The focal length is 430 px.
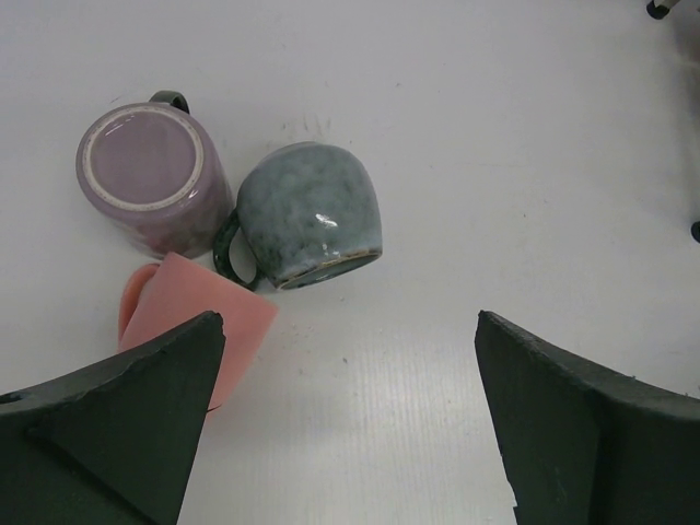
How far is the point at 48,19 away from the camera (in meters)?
0.36

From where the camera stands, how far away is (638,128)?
1.423 ft

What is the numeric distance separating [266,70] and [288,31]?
49mm

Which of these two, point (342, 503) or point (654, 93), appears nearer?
point (342, 503)

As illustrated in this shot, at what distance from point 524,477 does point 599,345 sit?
1.045 ft

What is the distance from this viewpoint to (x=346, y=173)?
0.27 m

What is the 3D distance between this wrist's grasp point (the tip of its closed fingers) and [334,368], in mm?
193

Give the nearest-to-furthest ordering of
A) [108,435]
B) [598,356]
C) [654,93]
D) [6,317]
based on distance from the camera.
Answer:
[108,435] → [6,317] → [598,356] → [654,93]

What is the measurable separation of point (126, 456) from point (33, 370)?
11.14 inches

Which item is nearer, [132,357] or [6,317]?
[132,357]

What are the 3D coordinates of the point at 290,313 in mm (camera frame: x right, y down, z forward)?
(-47, 36, 337)

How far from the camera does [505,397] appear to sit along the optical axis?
0.12 m

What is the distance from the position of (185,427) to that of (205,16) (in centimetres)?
39.5

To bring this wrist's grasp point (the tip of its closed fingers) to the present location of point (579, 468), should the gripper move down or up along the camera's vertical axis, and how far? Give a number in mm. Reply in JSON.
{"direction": "down", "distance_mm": 20}

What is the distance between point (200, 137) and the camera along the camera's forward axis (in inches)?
10.53

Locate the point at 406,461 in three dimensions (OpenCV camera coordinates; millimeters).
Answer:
(42, 148, 325)

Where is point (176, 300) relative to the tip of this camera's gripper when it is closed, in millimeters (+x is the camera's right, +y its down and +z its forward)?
(-102, 2, 101)

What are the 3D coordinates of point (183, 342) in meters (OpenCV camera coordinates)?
(-0.044, 0.020, 0.113)

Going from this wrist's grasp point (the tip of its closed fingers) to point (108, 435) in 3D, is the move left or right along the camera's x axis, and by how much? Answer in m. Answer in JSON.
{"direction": "left", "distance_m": 0.045}

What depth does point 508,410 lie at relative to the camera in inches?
4.56

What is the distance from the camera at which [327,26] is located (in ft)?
1.33

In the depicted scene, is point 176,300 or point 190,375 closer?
point 190,375

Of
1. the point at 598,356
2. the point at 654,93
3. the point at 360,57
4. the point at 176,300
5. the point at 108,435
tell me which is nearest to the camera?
the point at 108,435

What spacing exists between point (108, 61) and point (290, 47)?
15.7cm

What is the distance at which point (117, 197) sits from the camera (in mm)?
252

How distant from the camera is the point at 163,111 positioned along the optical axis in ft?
0.88

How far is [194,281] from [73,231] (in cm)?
14.6
